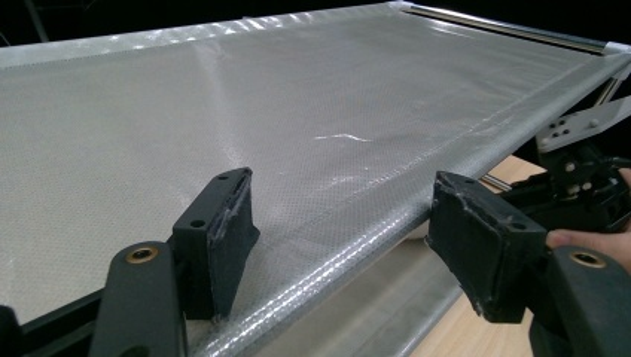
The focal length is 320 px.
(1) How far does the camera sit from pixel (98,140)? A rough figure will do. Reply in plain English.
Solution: From the look of it, pixel (98,140) is 21 cm from the camera.
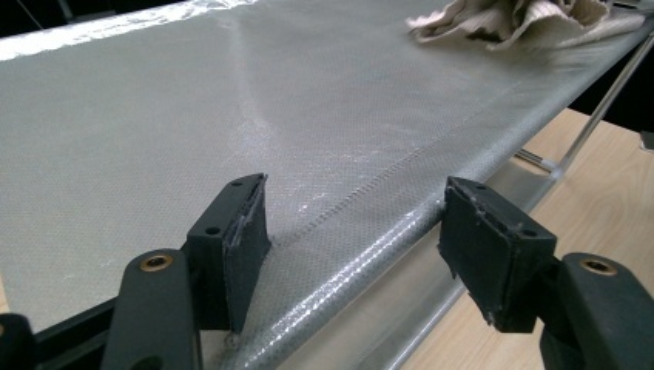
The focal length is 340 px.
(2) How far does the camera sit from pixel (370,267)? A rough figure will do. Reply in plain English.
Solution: From the look of it, pixel (370,267) is 9 cm from the camera.
